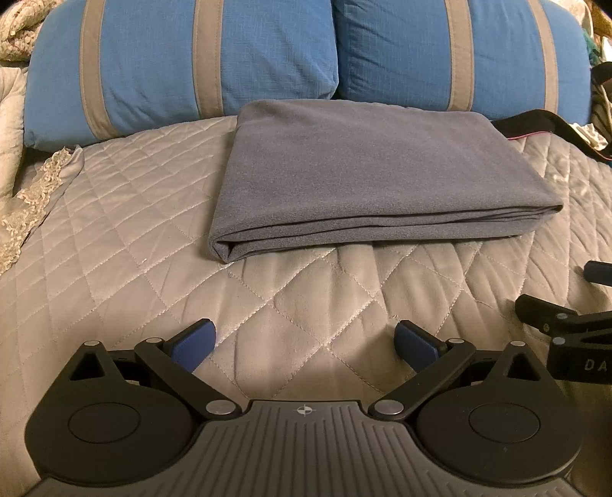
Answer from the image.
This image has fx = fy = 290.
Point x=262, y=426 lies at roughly 5.5 cm from the camera.
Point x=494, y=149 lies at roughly 22.3 cm from the camera.
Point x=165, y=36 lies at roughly 28.7 cm from the camera.
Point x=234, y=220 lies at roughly 17.1 cm from the camera.
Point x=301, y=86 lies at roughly 36.2 cm from the camera.
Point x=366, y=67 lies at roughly 35.2 cm from the camera.
